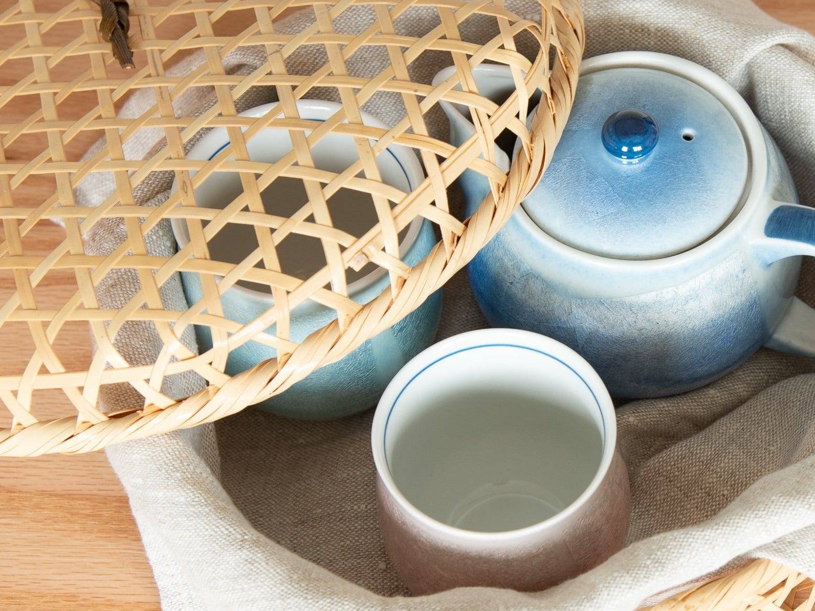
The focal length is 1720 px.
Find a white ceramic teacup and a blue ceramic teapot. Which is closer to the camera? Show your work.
White ceramic teacup: pixel (309, 258), depth ≈ 62.3 cm
Blue ceramic teapot: pixel (663, 234), depth ≈ 55.3 cm
Compare the depths: 55.3 < 62.3
Closer to the camera: blue ceramic teapot
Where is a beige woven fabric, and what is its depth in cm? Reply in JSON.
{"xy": [695, 469], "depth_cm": 58.6}
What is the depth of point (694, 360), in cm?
57.9
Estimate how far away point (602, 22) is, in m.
0.628
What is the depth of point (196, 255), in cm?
49.1
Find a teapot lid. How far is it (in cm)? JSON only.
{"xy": [640, 167], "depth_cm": 55.6}
